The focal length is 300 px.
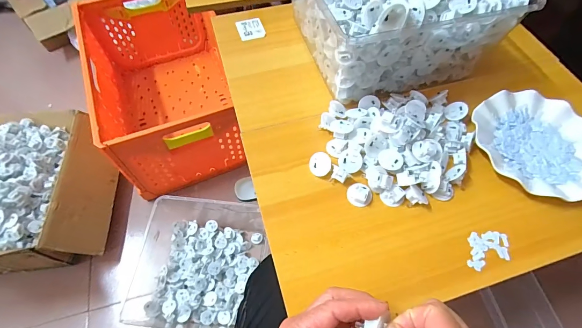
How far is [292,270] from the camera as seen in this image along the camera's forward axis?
1.188 feet

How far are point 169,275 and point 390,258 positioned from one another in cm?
63.2

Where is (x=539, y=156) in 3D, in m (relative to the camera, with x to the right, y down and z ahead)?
(0.368, -0.012, 0.445)

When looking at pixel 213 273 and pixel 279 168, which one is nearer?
pixel 279 168

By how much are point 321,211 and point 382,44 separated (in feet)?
0.754

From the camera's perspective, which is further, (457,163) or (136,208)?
(136,208)

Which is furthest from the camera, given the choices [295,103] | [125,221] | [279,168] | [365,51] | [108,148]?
[125,221]

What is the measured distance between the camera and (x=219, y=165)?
951 mm

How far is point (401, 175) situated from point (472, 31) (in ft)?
0.727

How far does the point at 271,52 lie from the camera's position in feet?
1.881

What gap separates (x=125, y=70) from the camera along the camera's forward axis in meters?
1.142

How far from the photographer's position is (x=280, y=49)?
0.575 metres

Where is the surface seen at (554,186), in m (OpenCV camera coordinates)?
(0.361, 0.030, 0.411)

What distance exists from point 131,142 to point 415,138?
627 mm

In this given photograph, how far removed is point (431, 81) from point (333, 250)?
0.334 m

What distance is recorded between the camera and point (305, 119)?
0.468 m

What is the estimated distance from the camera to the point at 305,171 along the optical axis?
42.9 cm

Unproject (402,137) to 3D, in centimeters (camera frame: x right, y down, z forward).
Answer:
(15.3, -3.6, 41.2)

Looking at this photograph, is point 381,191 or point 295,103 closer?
point 381,191

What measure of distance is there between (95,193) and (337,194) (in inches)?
29.46

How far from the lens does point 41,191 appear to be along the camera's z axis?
0.759m

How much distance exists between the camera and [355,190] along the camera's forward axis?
403mm

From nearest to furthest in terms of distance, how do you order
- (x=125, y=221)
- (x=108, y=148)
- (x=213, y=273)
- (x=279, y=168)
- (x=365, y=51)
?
1. (x=365, y=51)
2. (x=279, y=168)
3. (x=108, y=148)
4. (x=213, y=273)
5. (x=125, y=221)
